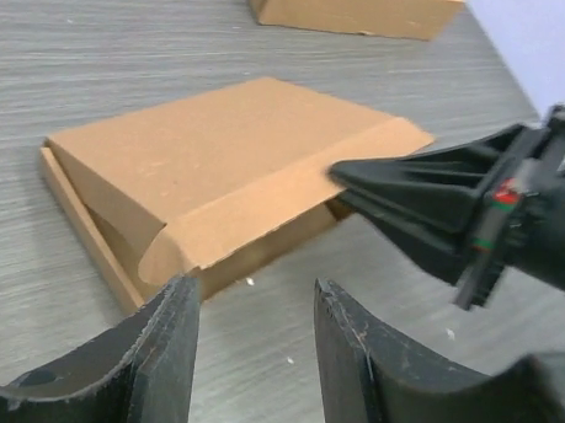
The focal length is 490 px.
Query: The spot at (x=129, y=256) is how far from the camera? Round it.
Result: 29 cm
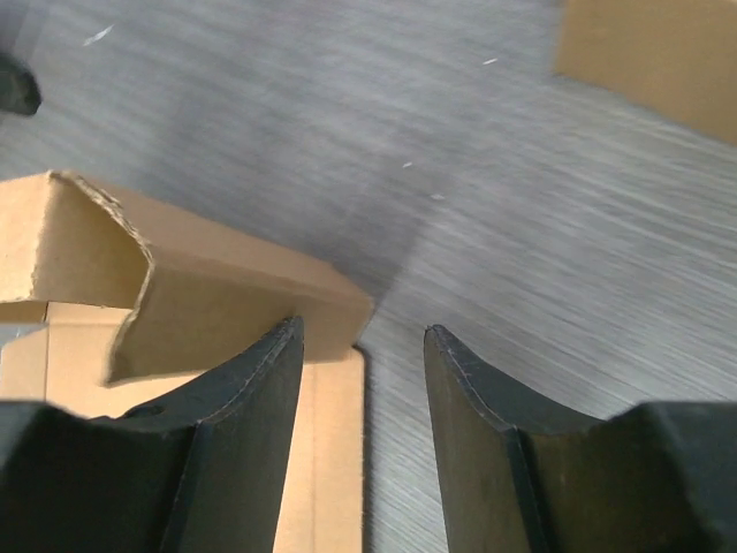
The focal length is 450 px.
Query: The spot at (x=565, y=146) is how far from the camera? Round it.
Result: 19 cm
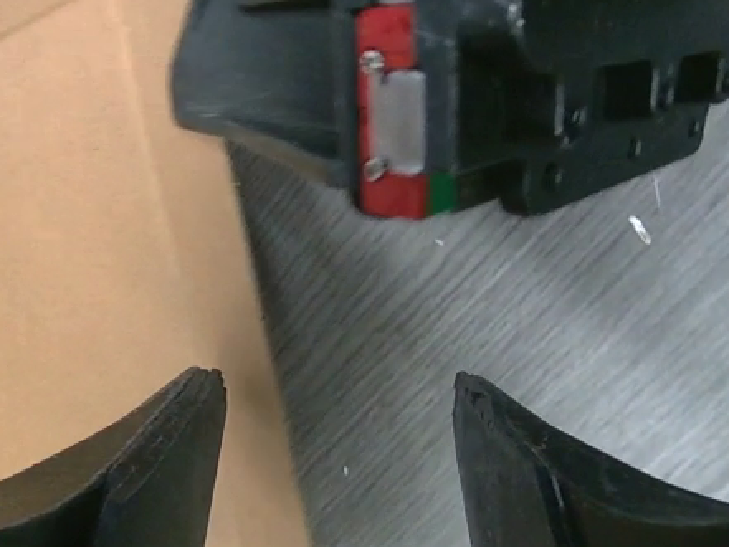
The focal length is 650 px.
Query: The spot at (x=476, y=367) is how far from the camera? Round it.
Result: 19 cm
